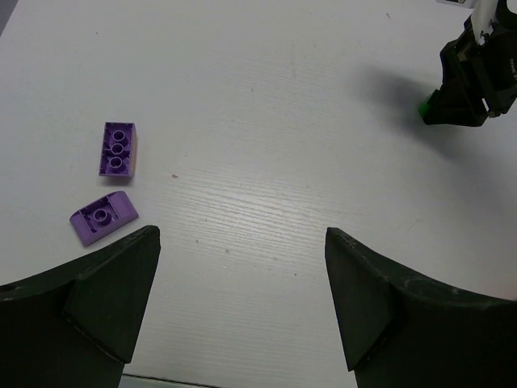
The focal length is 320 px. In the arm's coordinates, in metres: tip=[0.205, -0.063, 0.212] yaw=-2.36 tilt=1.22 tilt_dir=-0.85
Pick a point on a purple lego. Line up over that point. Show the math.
Purple lego: pixel (99, 218)
Going straight down, the gripper lands at: (217, 273)
Offset right in the picture ≈ -0.126 m
Offset up in the picture ≈ 0.052 m
Picture right, in the arm's axes = (cos(yaw), sin(yaw)) = (cos(-2.36), sin(-2.36)) = (-0.710, -0.704)
Picture up, in the arm's axes = (-sin(yaw), cos(yaw)) = (0.704, -0.710)
Move = offset right × picture right + offset up × picture up = -0.126 × (-0.710, -0.704) + 0.052 × (0.704, -0.710) = (0.126, 0.052) m
Target = tip + move = (0.205, -0.063) + (0.126, 0.052) = (0.331, -0.011) m
Length of the move = √(0.126² + 0.052²) = 0.136 m
Lined up already (within 0.02 m)? 0.136 ≥ 0.02, so no
